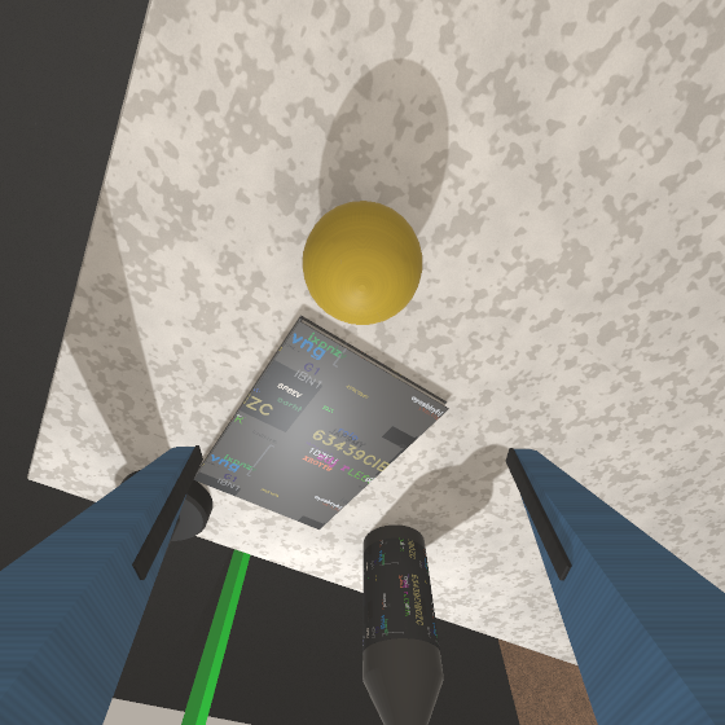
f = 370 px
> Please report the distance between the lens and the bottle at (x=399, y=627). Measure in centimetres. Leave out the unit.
31.8
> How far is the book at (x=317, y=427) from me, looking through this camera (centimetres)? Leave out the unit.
30.9
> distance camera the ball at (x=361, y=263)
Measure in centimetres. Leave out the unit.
17.6
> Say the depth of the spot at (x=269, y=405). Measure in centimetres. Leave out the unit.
29.7
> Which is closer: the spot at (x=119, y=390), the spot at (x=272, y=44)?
spot at (x=272, y=44)
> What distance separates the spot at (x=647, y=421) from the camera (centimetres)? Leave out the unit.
31.5
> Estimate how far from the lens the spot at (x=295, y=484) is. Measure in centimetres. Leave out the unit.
34.9
